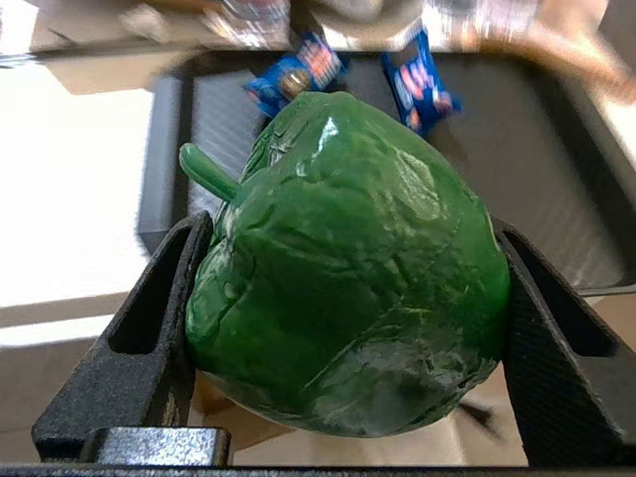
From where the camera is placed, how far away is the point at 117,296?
0.33 m

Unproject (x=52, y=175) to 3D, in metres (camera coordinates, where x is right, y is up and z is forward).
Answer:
(-0.238, 0.056, 0.377)

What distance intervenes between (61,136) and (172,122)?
11.4cm

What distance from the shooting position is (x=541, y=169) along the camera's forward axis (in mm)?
433

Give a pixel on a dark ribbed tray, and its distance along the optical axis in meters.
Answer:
(546, 165), 0.437 meters

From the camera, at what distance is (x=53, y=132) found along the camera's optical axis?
40.2 cm

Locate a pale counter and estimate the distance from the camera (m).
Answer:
(3, 185), 0.367 m

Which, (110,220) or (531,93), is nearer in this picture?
(110,220)

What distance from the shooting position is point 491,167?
426 mm

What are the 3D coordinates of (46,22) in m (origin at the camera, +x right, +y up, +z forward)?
(-0.311, 0.248, 0.481)

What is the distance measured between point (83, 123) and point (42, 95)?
6.3cm

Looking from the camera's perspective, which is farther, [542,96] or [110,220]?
[542,96]

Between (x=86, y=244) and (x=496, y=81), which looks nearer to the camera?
(x=86, y=244)

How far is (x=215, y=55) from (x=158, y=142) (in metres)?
0.16

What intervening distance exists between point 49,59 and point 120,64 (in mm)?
76

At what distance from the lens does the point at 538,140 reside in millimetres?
453

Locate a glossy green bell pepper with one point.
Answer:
[347,279]

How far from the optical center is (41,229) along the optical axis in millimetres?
349

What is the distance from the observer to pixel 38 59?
0.45m

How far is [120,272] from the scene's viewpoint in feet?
1.10
